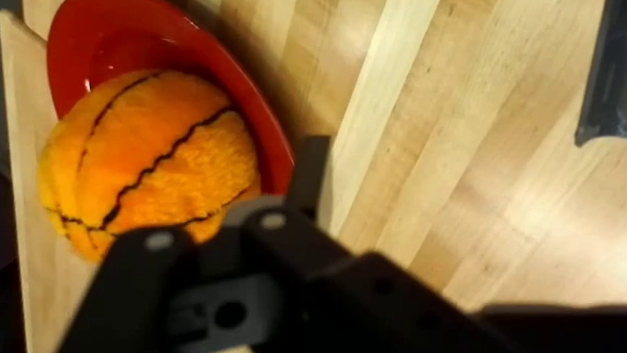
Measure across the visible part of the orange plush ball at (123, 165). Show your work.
Actual size ≈ 12.9 cm
Endpoints: (39, 181), (252, 141)
Apparent size = √((252 − 39)² + (181 − 141)²) = 217 px
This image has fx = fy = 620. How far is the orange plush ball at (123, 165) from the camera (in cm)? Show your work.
Depth = focal length × actual size ÷ apparent size = 620 × 12.9 ÷ 217 = 36.9 cm
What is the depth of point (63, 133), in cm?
37.3
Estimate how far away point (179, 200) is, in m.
0.358
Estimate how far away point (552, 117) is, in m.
0.299
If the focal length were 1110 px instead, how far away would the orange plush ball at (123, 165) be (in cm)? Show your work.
Depth = focal length × actual size ÷ apparent size = 1110 × 12.9 ÷ 217 = 66.0 cm
